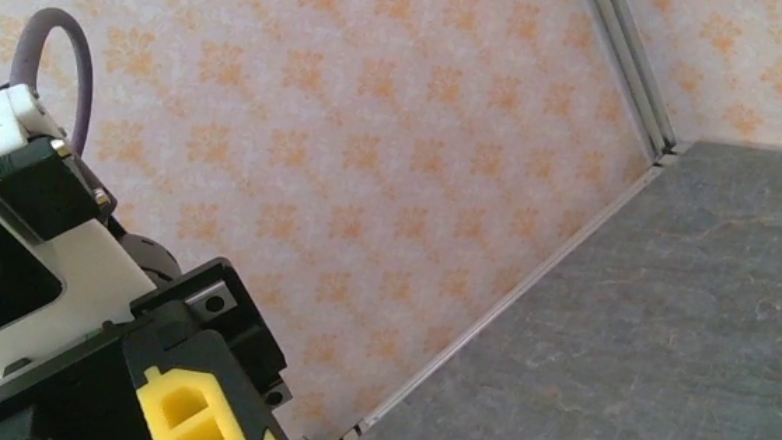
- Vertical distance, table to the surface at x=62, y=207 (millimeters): 476
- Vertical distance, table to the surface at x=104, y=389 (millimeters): 430
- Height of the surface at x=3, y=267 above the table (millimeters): 474
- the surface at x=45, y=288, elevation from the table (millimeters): 464
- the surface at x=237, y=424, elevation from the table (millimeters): 415
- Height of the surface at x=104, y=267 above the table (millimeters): 455
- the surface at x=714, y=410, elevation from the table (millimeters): 0
